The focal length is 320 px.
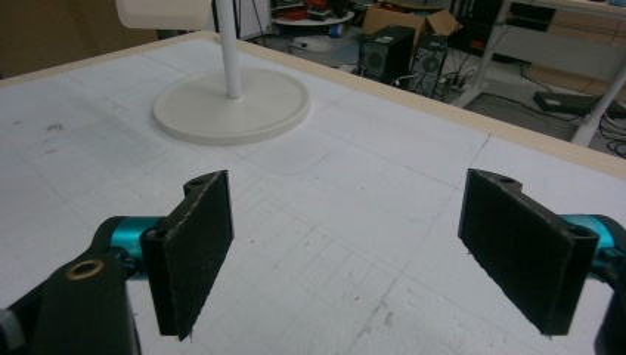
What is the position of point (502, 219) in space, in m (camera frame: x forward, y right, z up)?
(0.083, 0.050, -0.011)

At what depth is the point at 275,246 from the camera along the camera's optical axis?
0.258m

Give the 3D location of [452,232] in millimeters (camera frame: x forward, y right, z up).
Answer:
(274, 120, -48)

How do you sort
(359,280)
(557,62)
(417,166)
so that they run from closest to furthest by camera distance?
(359,280)
(417,166)
(557,62)

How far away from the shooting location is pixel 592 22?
1748 mm

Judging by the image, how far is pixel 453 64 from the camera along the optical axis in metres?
2.346

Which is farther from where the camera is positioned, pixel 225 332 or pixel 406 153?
pixel 406 153

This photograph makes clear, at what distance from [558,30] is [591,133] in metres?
0.759

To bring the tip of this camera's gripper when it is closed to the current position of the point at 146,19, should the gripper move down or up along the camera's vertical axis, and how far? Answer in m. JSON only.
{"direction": "up", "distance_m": 0.122}

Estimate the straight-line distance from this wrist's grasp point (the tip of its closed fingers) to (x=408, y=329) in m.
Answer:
0.144

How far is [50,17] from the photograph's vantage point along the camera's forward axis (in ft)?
4.744

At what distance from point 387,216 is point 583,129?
179.4 centimetres

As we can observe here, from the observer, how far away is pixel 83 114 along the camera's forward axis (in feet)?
1.359

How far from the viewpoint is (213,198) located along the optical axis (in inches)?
3.56

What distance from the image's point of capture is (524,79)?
7.416 ft

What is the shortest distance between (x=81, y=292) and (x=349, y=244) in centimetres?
22.1

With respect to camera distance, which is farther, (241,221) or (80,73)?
(80,73)

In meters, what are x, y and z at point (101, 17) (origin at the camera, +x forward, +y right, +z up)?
(1.598, -1.062, 0.802)

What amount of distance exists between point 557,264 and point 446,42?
6.181ft

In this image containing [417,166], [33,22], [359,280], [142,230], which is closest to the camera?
[142,230]

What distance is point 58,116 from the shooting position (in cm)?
41.0

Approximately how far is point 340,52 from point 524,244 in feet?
8.809

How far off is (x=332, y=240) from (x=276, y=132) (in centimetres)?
16.8

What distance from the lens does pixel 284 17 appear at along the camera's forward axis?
9.129 feet

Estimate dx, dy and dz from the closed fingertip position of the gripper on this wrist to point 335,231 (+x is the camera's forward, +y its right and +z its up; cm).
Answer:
(15.9, 1.1, -3.9)

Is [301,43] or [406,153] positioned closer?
[406,153]

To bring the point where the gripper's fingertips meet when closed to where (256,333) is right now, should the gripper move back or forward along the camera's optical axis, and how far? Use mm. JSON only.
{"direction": "forward", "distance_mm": 92}
